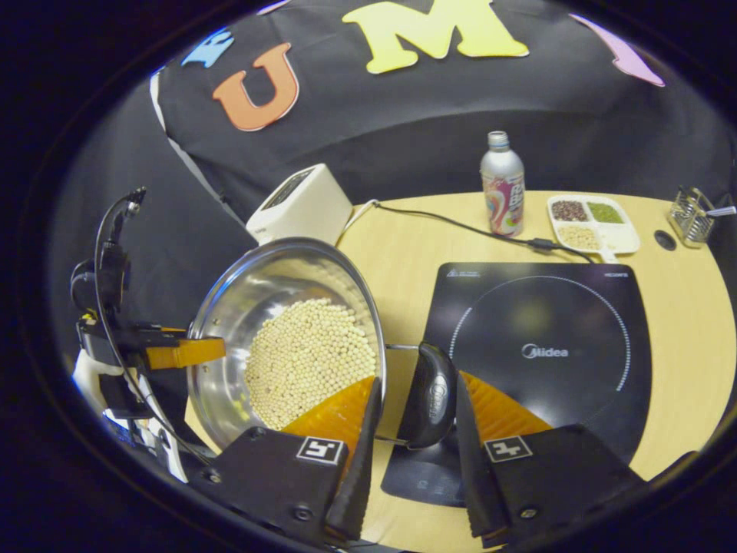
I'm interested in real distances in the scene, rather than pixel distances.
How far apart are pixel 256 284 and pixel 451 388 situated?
24.9 cm

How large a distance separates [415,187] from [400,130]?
0.18 m

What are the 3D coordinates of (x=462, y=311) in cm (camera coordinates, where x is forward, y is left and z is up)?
(27.8, -11.1, -4.7)

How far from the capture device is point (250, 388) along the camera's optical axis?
0.815 feet

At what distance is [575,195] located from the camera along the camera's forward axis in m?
0.35

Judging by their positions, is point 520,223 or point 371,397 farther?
point 520,223

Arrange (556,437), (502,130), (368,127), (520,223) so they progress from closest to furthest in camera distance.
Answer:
(556,437) < (520,223) < (502,130) < (368,127)

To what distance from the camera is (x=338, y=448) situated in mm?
65

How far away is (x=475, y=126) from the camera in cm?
41.9

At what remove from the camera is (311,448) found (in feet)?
0.21

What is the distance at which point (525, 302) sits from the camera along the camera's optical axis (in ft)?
0.79

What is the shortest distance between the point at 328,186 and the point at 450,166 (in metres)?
0.30

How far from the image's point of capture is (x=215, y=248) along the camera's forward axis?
2.678 ft

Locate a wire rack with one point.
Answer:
(690, 217)

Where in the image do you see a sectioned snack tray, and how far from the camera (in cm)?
(591,223), 29.1 cm

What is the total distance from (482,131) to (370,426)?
1.989ft

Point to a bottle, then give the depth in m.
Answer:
[501,184], 0.296 m

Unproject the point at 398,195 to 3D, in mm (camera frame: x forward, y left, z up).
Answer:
(662, -78, 258)

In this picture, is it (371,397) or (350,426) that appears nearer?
(350,426)

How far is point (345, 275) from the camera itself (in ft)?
0.70
